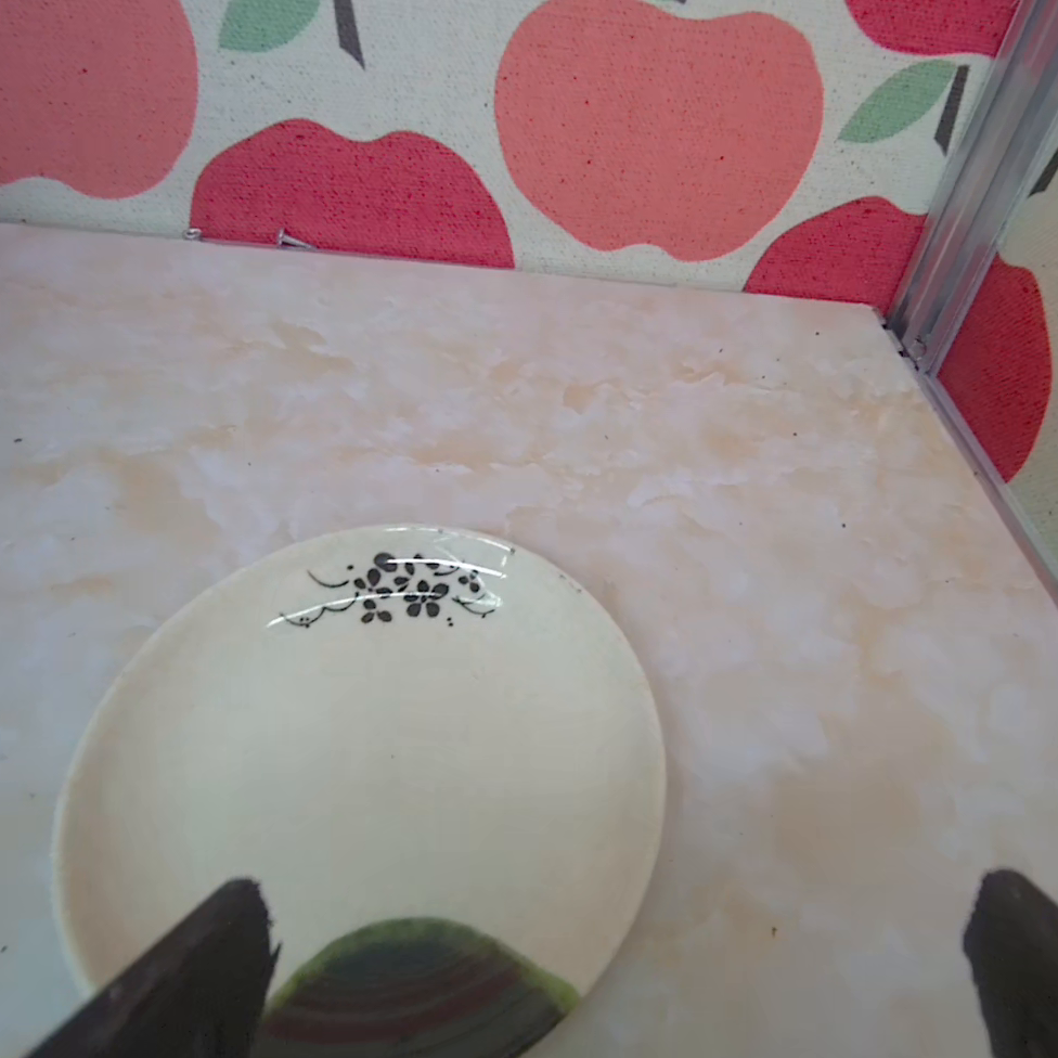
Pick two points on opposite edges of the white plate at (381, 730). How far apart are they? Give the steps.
True size ≈ 14.8 cm
Edges: (146, 645), (593, 982)
Apparent size = √((593 − 146)² + (982 − 645)²) = 560 px
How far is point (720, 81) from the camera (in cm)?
40.5
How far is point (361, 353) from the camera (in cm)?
33.9
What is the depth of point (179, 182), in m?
0.406
